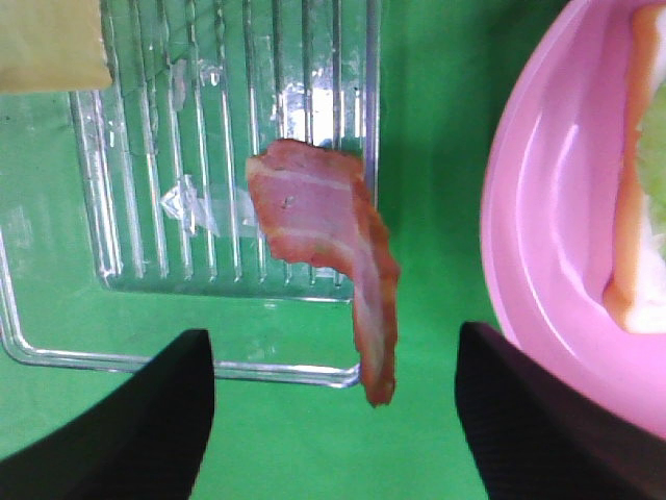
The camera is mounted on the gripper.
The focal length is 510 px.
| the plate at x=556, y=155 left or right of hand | right |
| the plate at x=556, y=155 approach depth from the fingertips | 3.1 in |
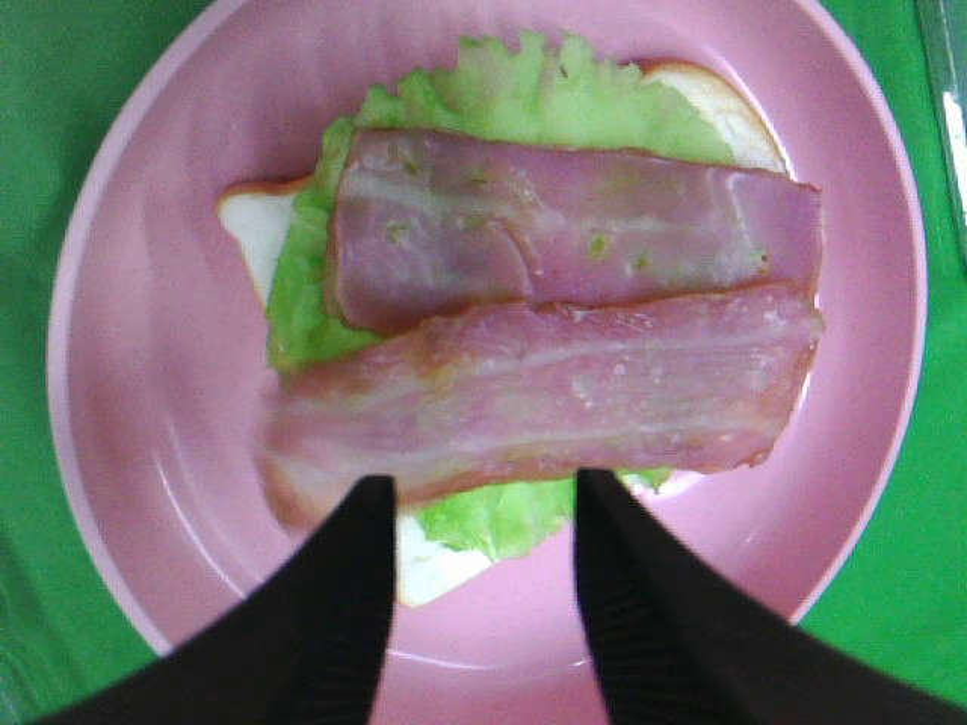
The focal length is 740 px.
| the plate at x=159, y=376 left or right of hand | left |
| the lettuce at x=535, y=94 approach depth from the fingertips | 2.5 in |
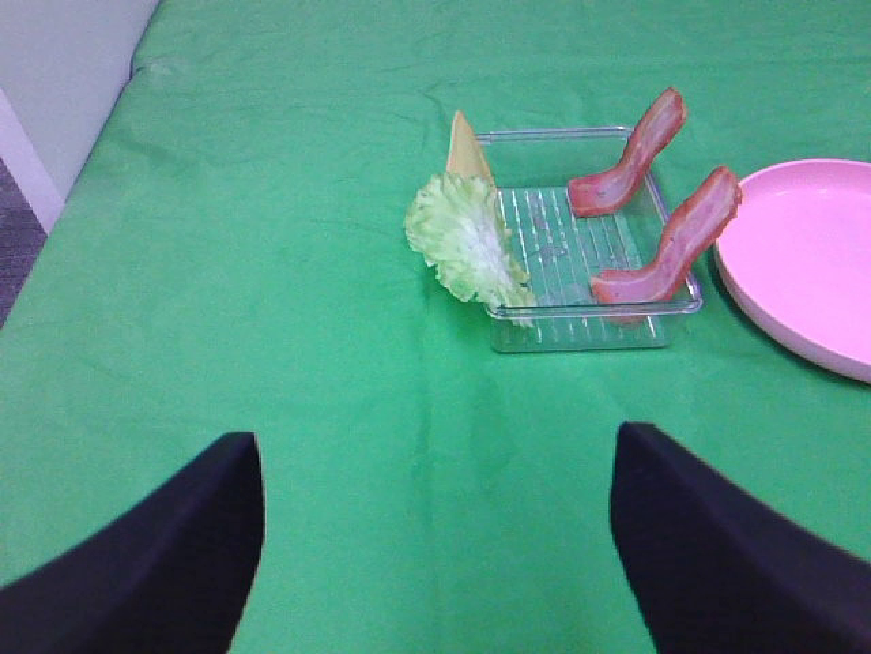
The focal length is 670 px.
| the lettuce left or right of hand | right |
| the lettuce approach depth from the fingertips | 12.9 in |
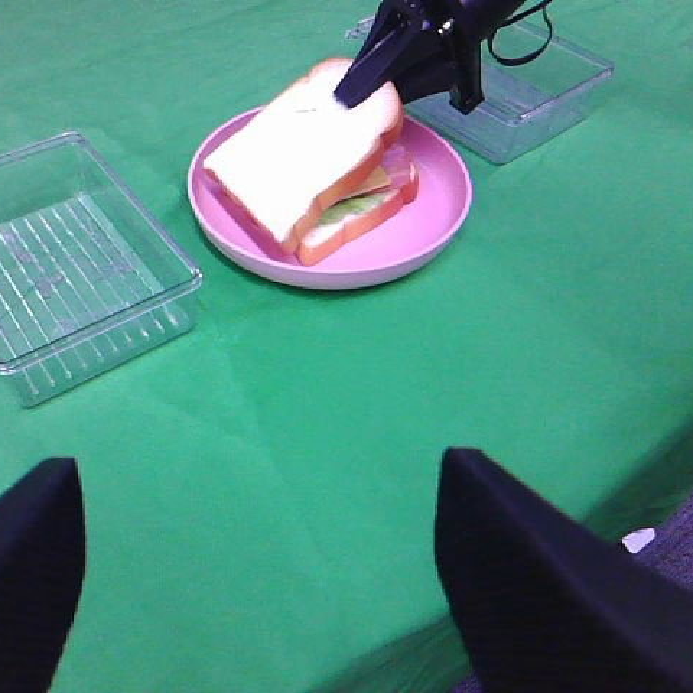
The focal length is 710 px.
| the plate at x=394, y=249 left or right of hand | right |
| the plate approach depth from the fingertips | 15.8 in |
